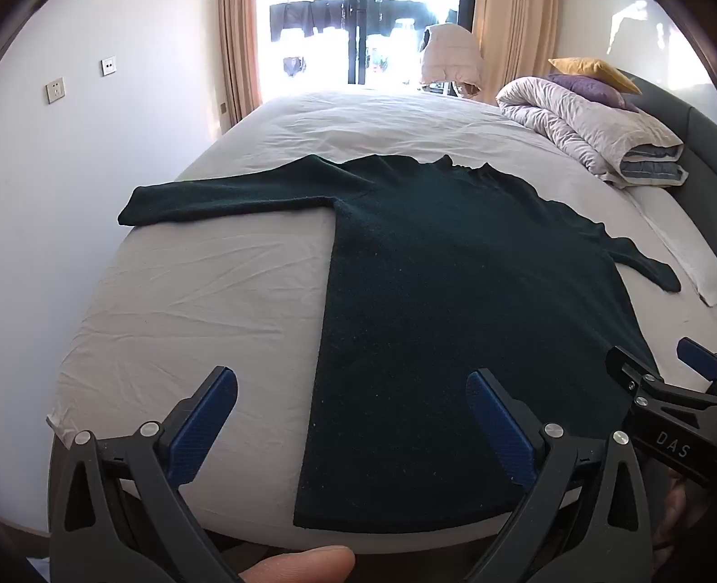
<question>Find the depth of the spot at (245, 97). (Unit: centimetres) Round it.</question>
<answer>around 204 centimetres</answer>
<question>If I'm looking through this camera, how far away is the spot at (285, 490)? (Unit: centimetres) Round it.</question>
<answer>around 16 centimetres</answer>
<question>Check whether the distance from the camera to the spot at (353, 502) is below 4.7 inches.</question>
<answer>no</answer>
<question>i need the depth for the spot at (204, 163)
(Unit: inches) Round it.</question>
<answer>around 19 inches</answer>
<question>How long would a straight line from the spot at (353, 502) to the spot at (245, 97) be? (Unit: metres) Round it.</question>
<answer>around 2.93 metres</answer>
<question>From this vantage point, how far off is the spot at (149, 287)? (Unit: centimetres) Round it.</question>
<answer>around 27 centimetres</answer>
